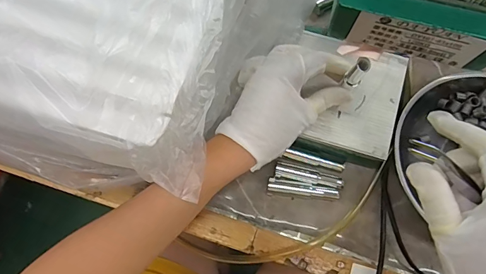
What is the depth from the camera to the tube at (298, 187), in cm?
41.8
